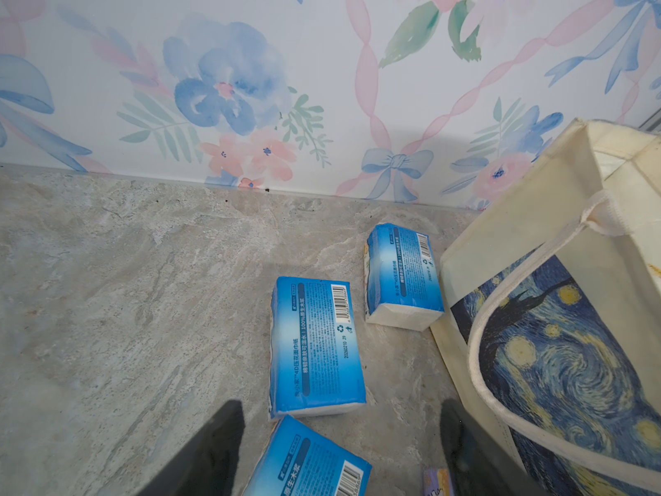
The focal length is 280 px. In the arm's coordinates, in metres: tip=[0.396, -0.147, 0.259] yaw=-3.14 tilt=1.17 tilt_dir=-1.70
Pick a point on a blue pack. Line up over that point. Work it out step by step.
Blue pack: pixel (308, 463)
Where the gripper would land: (278, 459)
Error right in the image ≈ 0.025 m
Error up in the image ≈ -0.002 m
Image right, in the arm's axes = (cos(yaw), sin(yaw)) = (cos(-3.14), sin(-3.14)) = (-1.000, -0.002)
Image up, in the arm's axes = (-sin(yaw), cos(yaw)) = (0.002, -1.000)
Move = error right · image right + error up · image up = 0.025 · (-1.000, -0.002) + (-0.002) · (0.002, -1.000) = (-0.025, 0.002) m
Target = tip + move = (0.396, -0.147) + (-0.025, 0.002) = (0.371, -0.145) m
Length of the move = √((-0.025)² + 0.002²) = 0.025 m
Lined up to begin with (within 0.02 m)? 0.025 ≥ 0.02, so no
